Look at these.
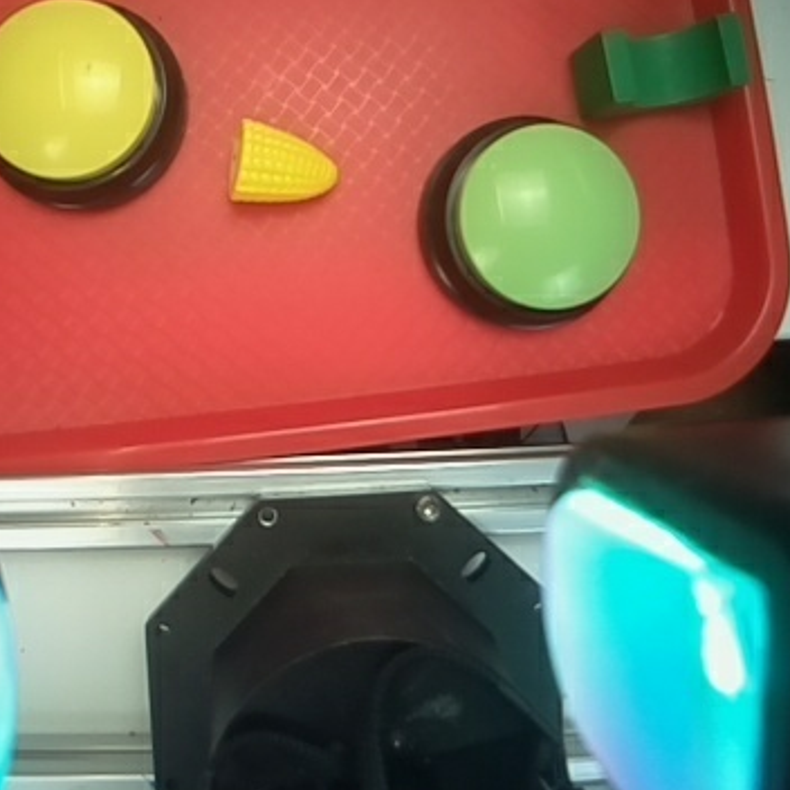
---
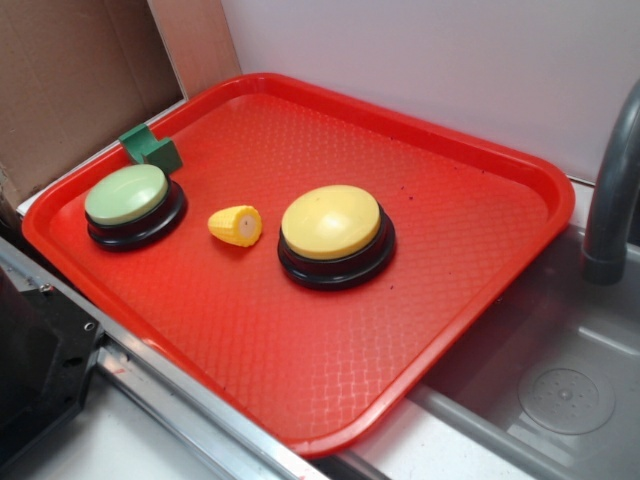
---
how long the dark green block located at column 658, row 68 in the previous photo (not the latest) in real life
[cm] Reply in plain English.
6.7 centimeters end to end.
